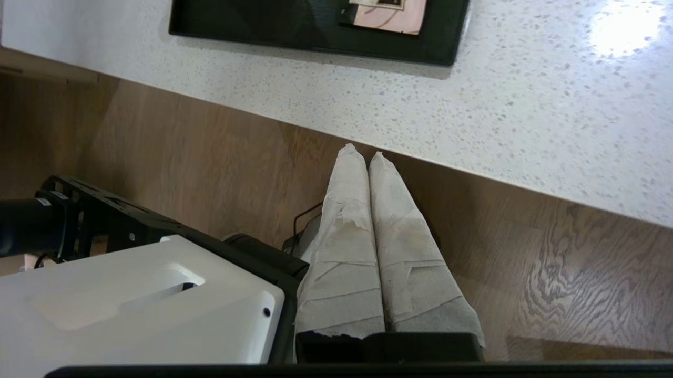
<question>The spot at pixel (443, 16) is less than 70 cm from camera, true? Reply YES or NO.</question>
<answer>YES</answer>
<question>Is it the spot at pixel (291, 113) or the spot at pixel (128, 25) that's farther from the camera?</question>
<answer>spot at pixel (128, 25)</answer>
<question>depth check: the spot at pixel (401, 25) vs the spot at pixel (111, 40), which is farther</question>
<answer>spot at pixel (111, 40)</answer>
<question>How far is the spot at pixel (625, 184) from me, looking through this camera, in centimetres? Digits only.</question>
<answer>24.1</answer>
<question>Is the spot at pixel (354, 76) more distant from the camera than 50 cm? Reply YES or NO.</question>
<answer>NO</answer>
